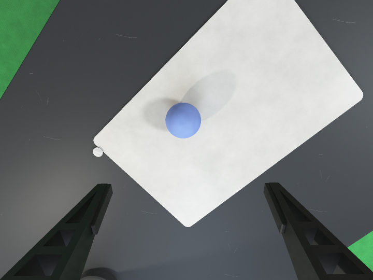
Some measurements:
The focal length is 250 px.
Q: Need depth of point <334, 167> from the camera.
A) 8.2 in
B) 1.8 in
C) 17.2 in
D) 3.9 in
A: C
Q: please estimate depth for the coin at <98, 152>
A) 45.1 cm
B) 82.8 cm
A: A
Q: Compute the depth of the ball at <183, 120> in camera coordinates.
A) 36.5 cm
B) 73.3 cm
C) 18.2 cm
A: A
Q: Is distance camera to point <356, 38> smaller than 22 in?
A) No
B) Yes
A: B
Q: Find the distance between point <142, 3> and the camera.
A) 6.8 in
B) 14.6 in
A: B
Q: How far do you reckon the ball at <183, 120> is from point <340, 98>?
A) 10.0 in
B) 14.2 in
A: A
